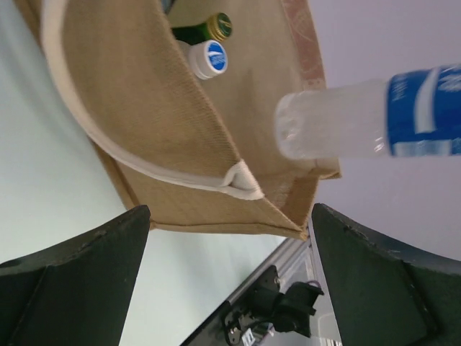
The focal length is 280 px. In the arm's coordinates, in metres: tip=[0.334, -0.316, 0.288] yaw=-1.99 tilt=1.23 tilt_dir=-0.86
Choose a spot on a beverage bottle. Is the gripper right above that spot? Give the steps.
Beverage bottle: pixel (405, 115)
Spot straight below the gripper: (47, 212)
Offset right in the picture ~ 0.108 m
Offset up in the picture ~ 0.065 m
Picture right, in the arm's axes = (cos(yaw), sin(yaw)) = (cos(-1.99), sin(-1.99)) = (-0.407, -0.913)
Picture up, in the arm's axes = (-sin(yaw), cos(yaw)) = (0.913, -0.407)
Move = offset right * picture right + offset up * picture up = 0.108 * (-0.407, -0.913) + 0.065 * (0.913, -0.407) = (0.015, -0.125) m
New position = tip + move = (0.334, -0.316) + (0.015, -0.125) = (0.349, -0.441) m
Distance to move = sqrt(0.015**2 + (-0.125)**2) = 0.126 m
Lined up (within 0.02 m)? 0.126 >= 0.02, so no
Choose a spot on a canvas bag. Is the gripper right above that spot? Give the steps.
Canvas bag: pixel (196, 132)
Spot straight below the gripper: (47, 212)
Offset right in the picture ~ 0.029 m
Offset up in the picture ~ 0.059 m
Picture right, in the arm's axes = (cos(yaw), sin(yaw)) = (cos(-1.99), sin(-1.99)) = (-0.407, -0.913)
Picture up, in the arm's axes = (-sin(yaw), cos(yaw)) = (0.913, -0.407)
Move = offset right * picture right + offset up * picture up = 0.029 * (-0.407, -0.913) + 0.059 * (0.913, -0.407) = (0.042, -0.050) m
New position = tip + move = (0.334, -0.316) + (0.042, -0.050) = (0.376, -0.366) m
Distance to move = sqrt(0.042**2 + (-0.050)**2) = 0.065 m
Lined up (within 0.02 m)? 0.065 >= 0.02, so no
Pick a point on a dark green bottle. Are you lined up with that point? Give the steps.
Dark green bottle: pixel (217, 28)
Spot straight below the gripper: (47, 212)
Offset right in the picture ~ 0.082 m
Offset up in the picture ~ 0.190 m
Picture right, in the arm's axes = (cos(yaw), sin(yaw)) = (cos(-1.99), sin(-1.99)) = (-0.407, -0.913)
Picture up, in the arm's axes = (-sin(yaw), cos(yaw)) = (0.913, -0.407)
Move = offset right * picture right + offset up * picture up = 0.082 * (-0.407, -0.913) + 0.190 * (0.913, -0.407) = (0.140, -0.152) m
New position = tip + move = (0.334, -0.316) + (0.140, -0.152) = (0.474, -0.468) m
Distance to move = sqrt(0.140**2 + (-0.152)**2) = 0.207 m
Lined up (within 0.02 m)? 0.207 >= 0.02, so no
